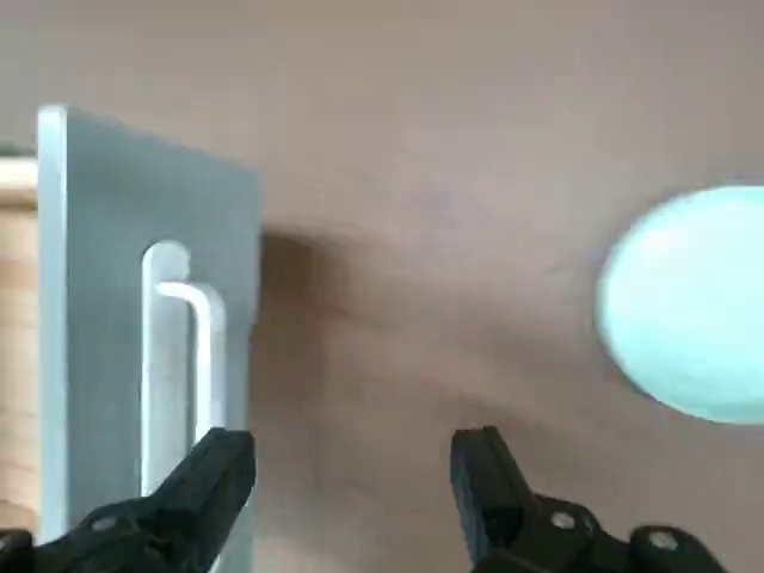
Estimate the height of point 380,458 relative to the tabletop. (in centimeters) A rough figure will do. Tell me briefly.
It's 0 cm up.
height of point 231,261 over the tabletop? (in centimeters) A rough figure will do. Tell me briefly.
Its height is 19 cm.
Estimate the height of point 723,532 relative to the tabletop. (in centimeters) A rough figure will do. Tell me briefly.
It's 0 cm up.
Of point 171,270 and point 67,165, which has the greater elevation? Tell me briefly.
It's point 67,165.
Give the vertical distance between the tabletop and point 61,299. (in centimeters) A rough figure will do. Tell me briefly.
Its height is 30 cm.
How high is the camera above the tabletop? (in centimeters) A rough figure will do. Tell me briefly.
It's 44 cm up.
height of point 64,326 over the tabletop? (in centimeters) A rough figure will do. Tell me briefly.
It's 30 cm up.
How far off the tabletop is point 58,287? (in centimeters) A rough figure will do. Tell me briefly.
Its height is 30 cm.
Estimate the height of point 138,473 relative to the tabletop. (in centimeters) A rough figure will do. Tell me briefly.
It's 26 cm up.
